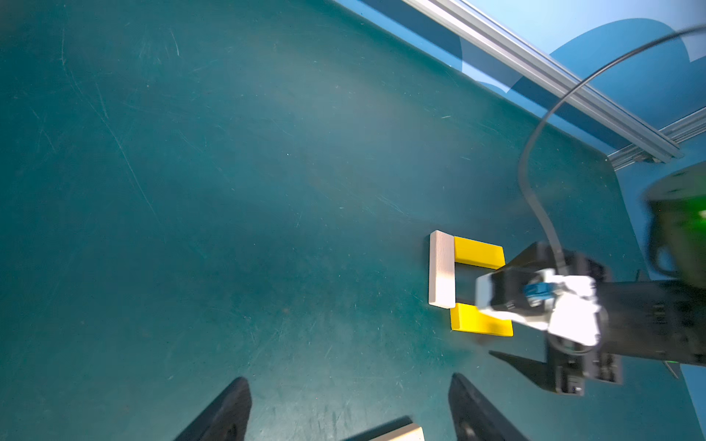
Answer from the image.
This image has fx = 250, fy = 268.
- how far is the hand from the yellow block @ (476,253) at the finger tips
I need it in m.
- 0.28 m
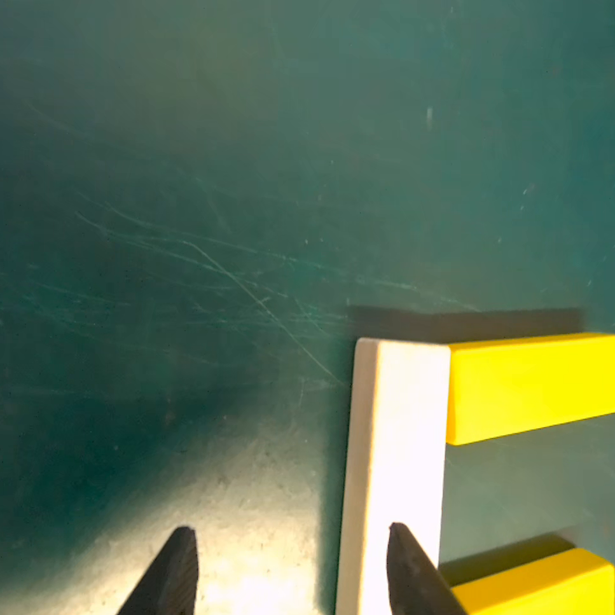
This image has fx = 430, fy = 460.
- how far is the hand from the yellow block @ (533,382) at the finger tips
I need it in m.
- 0.10 m
